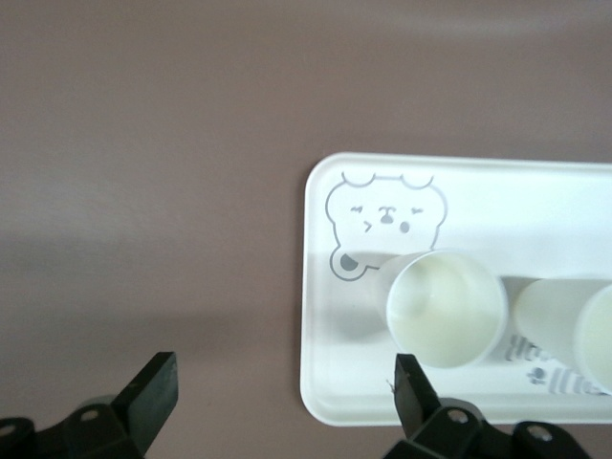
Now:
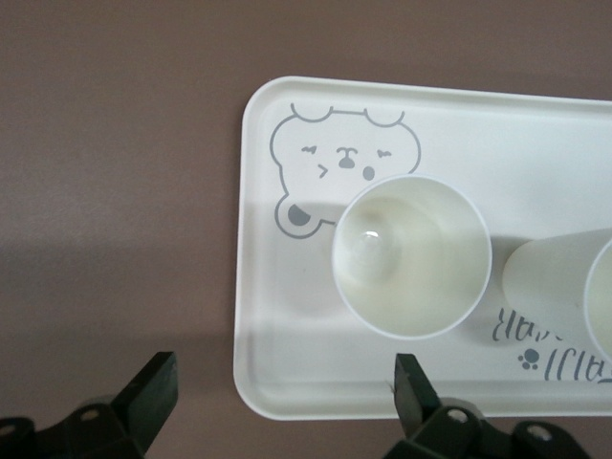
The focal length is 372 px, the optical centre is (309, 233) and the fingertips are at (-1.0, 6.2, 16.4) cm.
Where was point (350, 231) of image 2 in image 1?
[391, 277]
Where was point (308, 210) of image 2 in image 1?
[356, 258]
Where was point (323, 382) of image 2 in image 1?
[369, 394]
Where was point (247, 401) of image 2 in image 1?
[310, 410]
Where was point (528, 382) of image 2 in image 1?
[536, 394]
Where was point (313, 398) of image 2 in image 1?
[361, 408]
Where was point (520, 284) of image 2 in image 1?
[529, 316]
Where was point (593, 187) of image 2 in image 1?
[591, 235]
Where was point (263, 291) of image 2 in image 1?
[321, 322]
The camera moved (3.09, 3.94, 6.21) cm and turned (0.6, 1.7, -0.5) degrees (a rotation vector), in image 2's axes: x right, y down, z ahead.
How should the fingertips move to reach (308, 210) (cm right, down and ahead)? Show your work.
Match in image 1: (356, 258)
Lens distortion: small
Without the rotation = (356, 258) rotated by (-0.6, -1.7, 0.5) degrees = (345, 262)
Disparity in y = 262 - 210 = 52 px
Pixels from centre = 262 - 233 = 29 px
Depth = (focal length × move down - pixels from centre × move ahead) / disparity = (372 × 3.94 - 29 × 6.21) / 52 = (1465.68 - 180.09) / 52 = 1285.59 / 52 = 24.7 cm
Right of the camera = (x - centre x) × depth / focal length = (308 - 309) × 24.7 / 372 = -0.1 cm
Down from the camera = (y - centre y) × depth / focal length = (210 - 233) × 24.7 / 372 = -1.5 cm
Offset = (right, down, depth) - fingertips = (-0.1, -1.5, 24.7) - (-1.0, 6.2, 16.4) = (0.9, -7.7, 8.3) cm
Between the fingers? no
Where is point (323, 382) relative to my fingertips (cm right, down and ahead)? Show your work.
Match in image 1: (369, 394)
Lens distortion: small
Without the rotation = (369, 394) rotated by (-0.6, -1.7, 0.5) degrees = (357, 398)
Disparity in x = 357 - 323 = 34 px
Pixels from centre = 357 - 309 = 48 px
Depth = (focal length × move right - pixels from centre × move ahead) / disparity = (372 × 3.09 - 48 × 6.21) / 34 = (1149.48 - 298.08) / 34 = 851.4 / 34 = 25.0 cm
Right of the camera = (x - centre x) × depth / focal length = (323 - 309) × 25.0 / 372 = 0.9 cm
Down from the camera = (y - centre y) × depth / focal length = (382 - 233) × 25.0 / 372 = 10.0 cm
Offset = (right, down, depth) - fingertips = (0.9, 10.0, 25.0) - (-1.0, 6.2, 16.4) = (1.9, 3.8, 8.6) cm
Between the fingers? no
